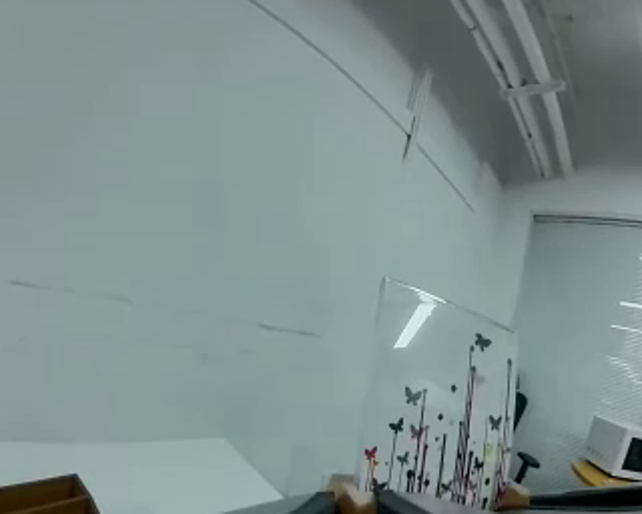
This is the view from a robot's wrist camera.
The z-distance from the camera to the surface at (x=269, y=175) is 41.7in.
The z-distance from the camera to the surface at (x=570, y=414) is 57.4in.
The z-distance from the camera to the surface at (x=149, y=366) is 30.6in.
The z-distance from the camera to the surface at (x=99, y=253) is 28.5in.
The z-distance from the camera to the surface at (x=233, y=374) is 37.1in.
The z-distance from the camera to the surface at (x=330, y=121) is 48.2in.
